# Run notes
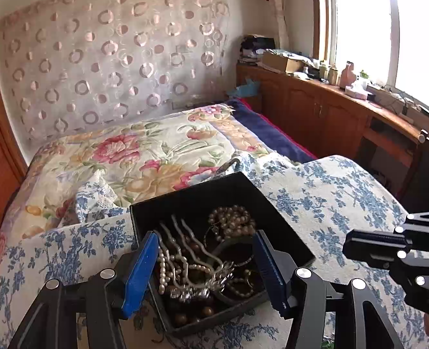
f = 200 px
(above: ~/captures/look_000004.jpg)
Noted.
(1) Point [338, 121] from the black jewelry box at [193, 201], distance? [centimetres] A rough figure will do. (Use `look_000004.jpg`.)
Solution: 133 cm.
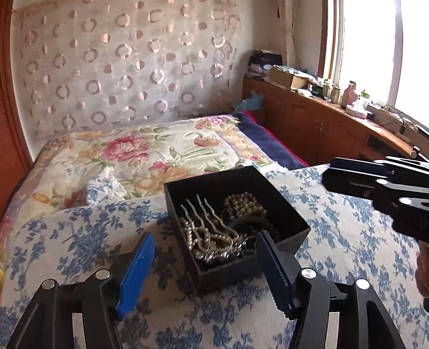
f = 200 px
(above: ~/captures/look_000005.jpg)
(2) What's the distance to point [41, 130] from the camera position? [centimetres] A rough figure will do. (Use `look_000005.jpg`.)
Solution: 144 cm.
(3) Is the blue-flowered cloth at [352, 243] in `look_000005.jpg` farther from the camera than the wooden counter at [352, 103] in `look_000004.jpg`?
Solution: No.
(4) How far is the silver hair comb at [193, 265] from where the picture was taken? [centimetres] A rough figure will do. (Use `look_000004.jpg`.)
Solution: 17 cm.
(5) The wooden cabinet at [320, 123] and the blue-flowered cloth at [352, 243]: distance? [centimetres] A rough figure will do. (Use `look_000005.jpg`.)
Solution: 135 cm.
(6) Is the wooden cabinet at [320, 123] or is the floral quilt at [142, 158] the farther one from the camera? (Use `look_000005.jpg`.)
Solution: The wooden cabinet.
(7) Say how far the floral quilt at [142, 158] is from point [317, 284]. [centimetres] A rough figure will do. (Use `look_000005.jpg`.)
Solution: 97 cm.
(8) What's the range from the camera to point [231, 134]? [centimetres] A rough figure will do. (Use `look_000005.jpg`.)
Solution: 124 cm.
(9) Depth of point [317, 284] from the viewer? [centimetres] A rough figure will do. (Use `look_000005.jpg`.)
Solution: 6 cm.
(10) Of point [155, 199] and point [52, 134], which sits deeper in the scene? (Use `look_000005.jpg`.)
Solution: Point [52, 134].
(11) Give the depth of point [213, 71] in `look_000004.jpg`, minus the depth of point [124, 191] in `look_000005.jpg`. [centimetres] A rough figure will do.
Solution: 120 cm.
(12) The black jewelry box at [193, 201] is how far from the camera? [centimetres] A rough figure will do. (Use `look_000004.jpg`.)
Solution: 21 cm.
